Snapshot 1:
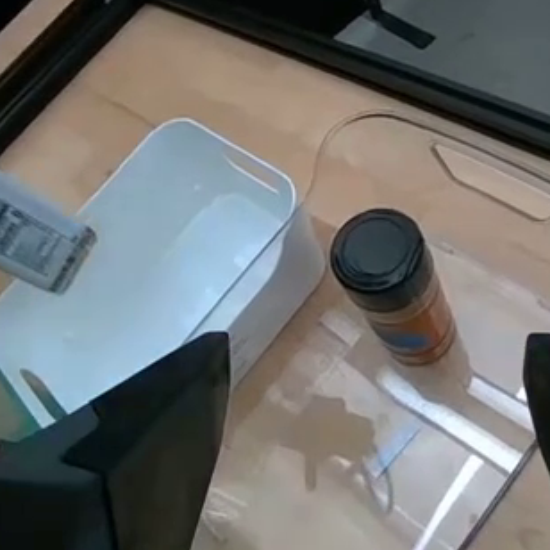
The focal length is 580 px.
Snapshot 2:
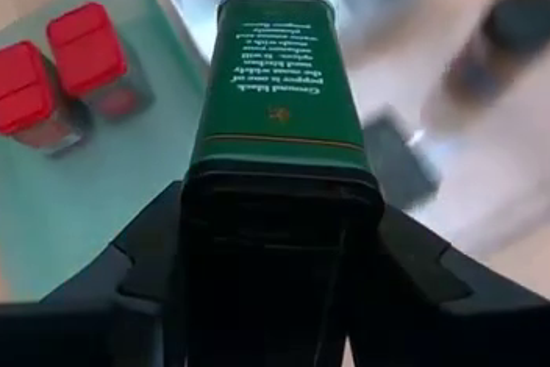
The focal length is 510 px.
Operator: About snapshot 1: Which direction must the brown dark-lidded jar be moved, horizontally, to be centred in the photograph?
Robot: left
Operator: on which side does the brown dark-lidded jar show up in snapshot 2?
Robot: right
